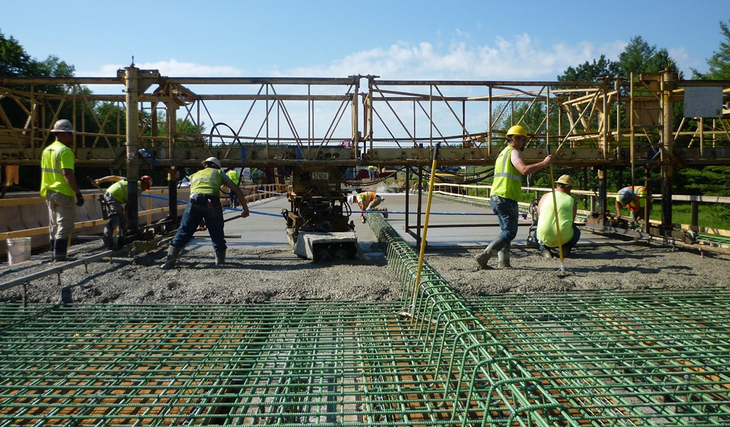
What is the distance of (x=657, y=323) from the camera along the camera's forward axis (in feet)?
14.5

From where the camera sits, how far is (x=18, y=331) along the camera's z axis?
4418 millimetres

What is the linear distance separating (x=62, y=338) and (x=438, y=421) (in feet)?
10.1

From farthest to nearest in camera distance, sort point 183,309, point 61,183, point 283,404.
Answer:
point 61,183 → point 183,309 → point 283,404

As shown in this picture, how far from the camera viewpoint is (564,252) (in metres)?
7.43

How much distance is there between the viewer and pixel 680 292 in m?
5.61

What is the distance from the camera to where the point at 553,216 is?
23.7 feet

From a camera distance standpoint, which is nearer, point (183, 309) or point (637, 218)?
point (183, 309)

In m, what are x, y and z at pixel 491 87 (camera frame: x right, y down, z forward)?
(2.02, -2.01, 8.77)

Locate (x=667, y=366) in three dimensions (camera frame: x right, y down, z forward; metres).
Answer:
(1.83, 0.92, 3.30)

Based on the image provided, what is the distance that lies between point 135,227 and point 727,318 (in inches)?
288

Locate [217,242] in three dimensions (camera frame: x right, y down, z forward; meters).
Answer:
(-1.96, 0.38, 7.26)

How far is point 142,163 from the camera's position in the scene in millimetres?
8250

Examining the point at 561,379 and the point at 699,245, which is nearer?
the point at 561,379

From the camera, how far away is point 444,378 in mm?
3518

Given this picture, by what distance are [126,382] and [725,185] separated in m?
22.2

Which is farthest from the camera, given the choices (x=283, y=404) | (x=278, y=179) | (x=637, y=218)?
(x=278, y=179)

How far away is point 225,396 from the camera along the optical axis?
9.92 ft

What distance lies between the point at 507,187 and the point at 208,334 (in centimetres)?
406

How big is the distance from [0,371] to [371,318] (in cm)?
276

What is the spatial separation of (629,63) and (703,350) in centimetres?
6062

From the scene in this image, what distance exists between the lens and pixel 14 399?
3068 millimetres

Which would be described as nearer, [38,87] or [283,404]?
[283,404]
